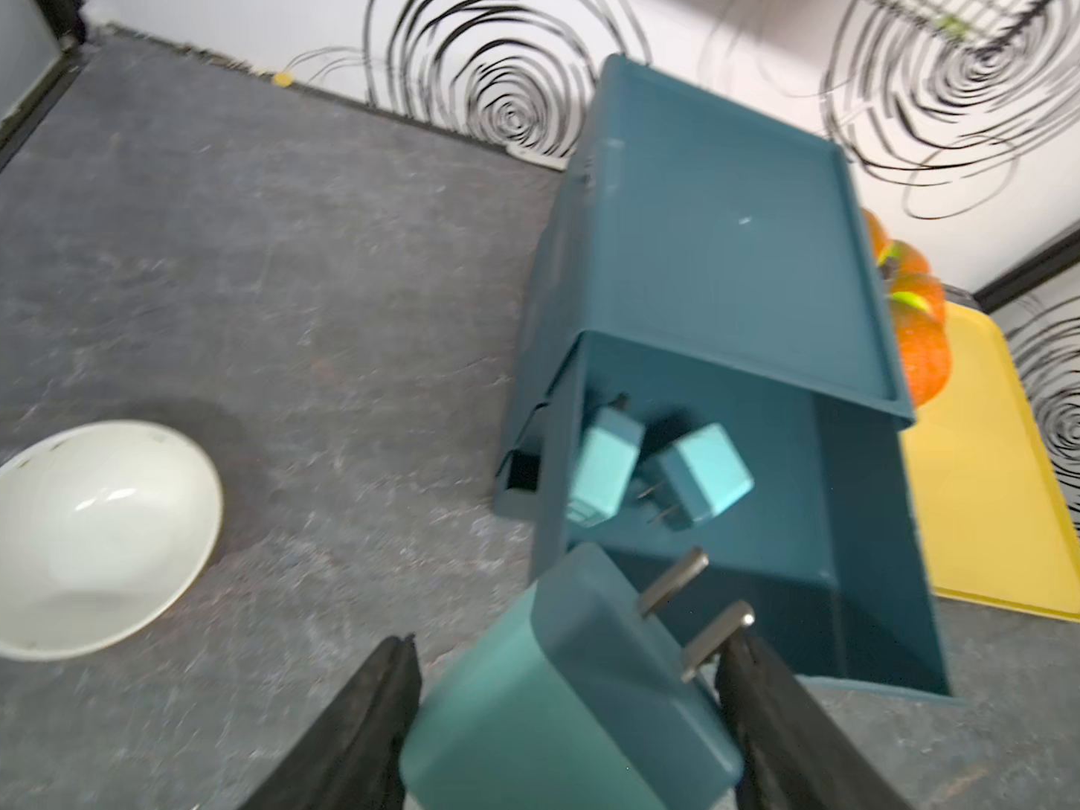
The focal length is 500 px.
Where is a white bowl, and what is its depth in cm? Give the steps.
Position in the image: (83, 538)
Opposite edges: (31, 446), (129, 635)
Size in the image = sqrt((129 - 31)**2 + (635 - 446)**2) = 213 px
True size ~ 11.5 cm
Depth = focal length * true size / size in the image = 500 * 11.5 / 213 = 27.0 cm
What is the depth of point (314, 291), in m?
0.431
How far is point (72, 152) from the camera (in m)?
0.420
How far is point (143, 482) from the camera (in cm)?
31.3
